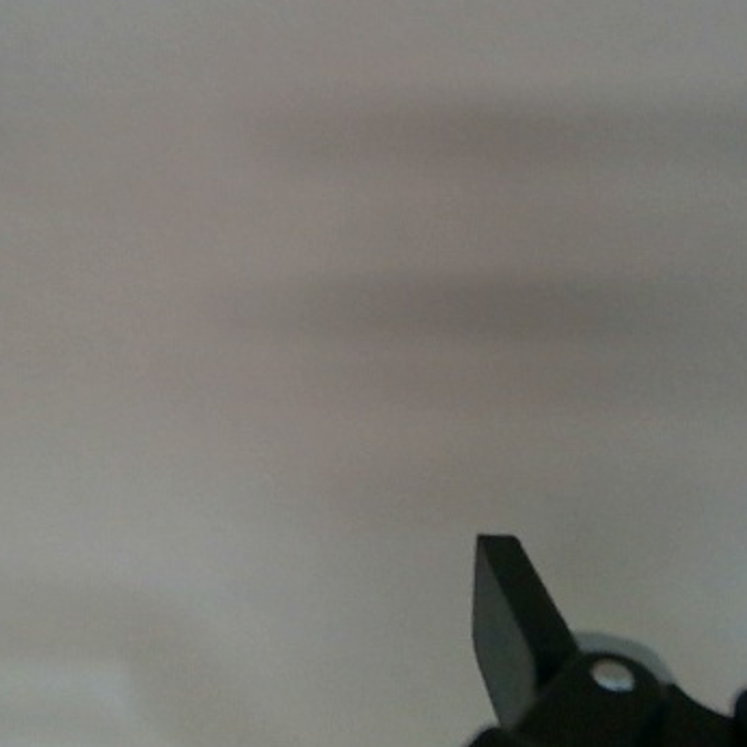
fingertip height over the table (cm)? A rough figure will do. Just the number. 29
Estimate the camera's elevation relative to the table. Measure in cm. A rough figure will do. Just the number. 42
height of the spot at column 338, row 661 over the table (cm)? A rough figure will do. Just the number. 0
